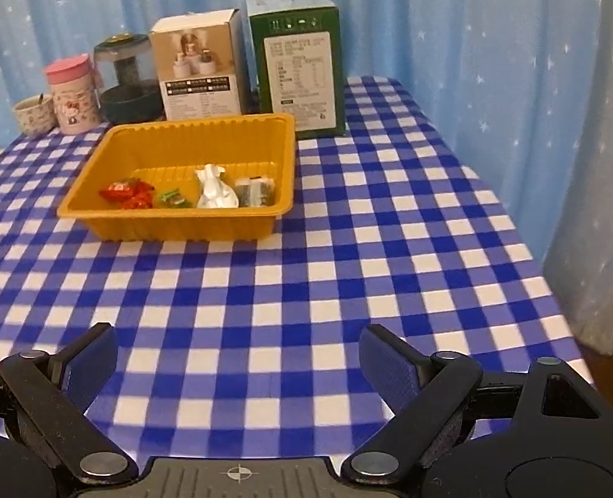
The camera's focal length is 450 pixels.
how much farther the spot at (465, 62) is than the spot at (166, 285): 0.416 m
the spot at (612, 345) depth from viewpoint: 1.177 m
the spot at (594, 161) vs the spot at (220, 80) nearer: The spot at (220, 80)
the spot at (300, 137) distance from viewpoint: 0.703 m
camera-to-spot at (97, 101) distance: 0.808 m
